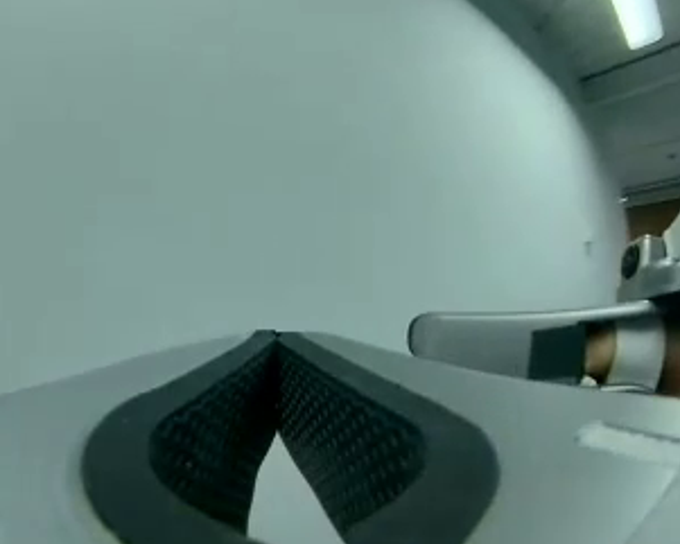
Q: Distance of point (249, 202) from the lens, in millimeters? Digits only.
A: 455
Q: Tell me how far into the scene point (161, 247) sits, measured from the camera. Report lengths in millimeters. Digits only.
A: 379
Q: the camera and point (518, 80) more than 2000 mm apart?
A: No.
Q: Which is nearer to the camera, would you say: point (432, 41) or point (224, 172)?
A: point (224, 172)
